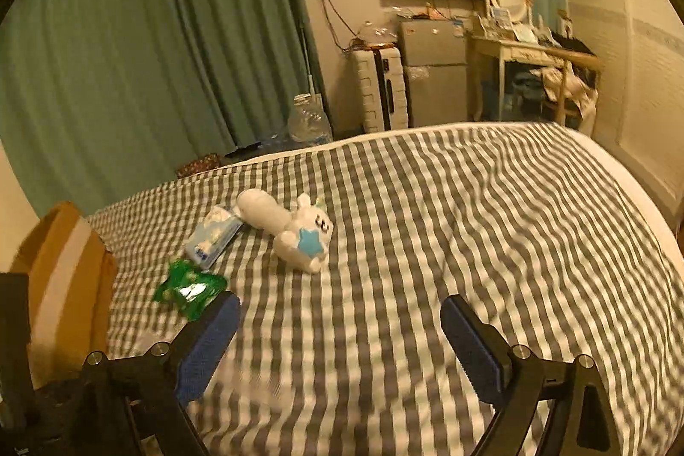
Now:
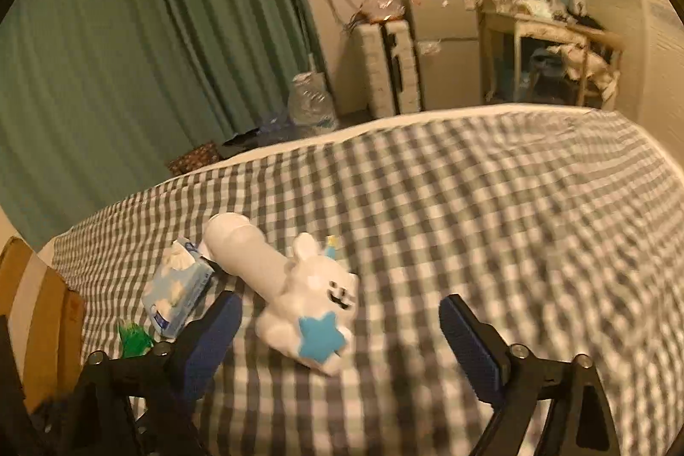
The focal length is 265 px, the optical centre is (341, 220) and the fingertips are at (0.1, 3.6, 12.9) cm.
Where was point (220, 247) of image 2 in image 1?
[249, 207]
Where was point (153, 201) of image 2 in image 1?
[189, 186]
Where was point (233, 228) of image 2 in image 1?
[258, 196]
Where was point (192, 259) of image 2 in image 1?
[228, 214]
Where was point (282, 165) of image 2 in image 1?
[289, 164]
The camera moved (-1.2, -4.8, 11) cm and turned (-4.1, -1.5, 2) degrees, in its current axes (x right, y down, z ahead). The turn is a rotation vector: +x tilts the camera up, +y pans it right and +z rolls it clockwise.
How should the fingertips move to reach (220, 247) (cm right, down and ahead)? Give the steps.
Same point in image 1: (249, 207)
Lens distortion: small
Corrected for the turn = (249, 207) rotated by (4.1, 1.5, -2) degrees = (255, 191)
Shift in y = 191 - 247 = -56 px
Pixels from centre = 191 - 220 = -29 px
Depth = (focal length * move down - pixels from centre * move ahead) / shift = (265 * (-4.8) - (-29) * 11) / (-56) = (-1272 - (-319)) / (-56) = -953 / (-56) = 17.0 cm
Right of the camera ≈ -8.4 cm
Down from the camera ≈ 1.9 cm
Offset = (right, down, depth) - fingertips = (-8.4, 1.9, 17.0) - (0.1, 3.6, 12.9) = (-8.5, -1.7, 4.1) cm
Between the fingers? no
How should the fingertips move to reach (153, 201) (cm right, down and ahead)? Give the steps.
Same point in image 1: (189, 186)
Lens distortion: too large to triangulate
Estimated depth ≈ 25.3 cm
Right of the camera ≈ -22.1 cm
Down from the camera ≈ -2.3 cm
Offset = (right, down, depth) - fingertips = (-22.1, -2.3, 25.3) - (0.1, 3.6, 12.9) = (-22.2, -5.9, 12.4) cm
Between the fingers? no
